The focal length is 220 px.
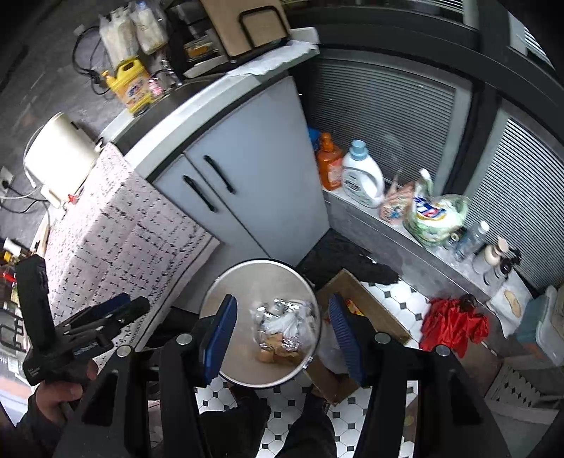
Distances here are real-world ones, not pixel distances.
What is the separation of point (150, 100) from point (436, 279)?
4.242ft

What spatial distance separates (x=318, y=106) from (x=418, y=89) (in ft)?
1.21

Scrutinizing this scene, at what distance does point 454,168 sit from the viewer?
43.6cm

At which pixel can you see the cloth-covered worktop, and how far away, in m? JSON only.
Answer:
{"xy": [123, 228], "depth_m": 0.336}

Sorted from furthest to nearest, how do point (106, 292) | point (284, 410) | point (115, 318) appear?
point (284, 410) → point (106, 292) → point (115, 318)

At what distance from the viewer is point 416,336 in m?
0.79

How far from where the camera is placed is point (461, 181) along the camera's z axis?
1.442 feet

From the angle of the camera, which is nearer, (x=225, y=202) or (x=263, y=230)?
(x=225, y=202)

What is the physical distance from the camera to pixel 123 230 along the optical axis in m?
0.34

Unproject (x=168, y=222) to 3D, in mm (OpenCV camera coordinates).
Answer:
(-237, -40, 409)

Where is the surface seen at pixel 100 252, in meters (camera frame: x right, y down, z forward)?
(-0.356, 0.022, 0.313)

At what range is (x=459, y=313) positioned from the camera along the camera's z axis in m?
0.58

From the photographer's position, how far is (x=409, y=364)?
6.2cm

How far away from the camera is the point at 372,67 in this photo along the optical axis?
0.38m

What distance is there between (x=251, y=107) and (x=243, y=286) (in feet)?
1.31

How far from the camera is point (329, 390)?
527mm

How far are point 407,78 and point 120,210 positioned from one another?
68.5 centimetres

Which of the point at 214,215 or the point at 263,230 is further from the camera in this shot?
the point at 263,230
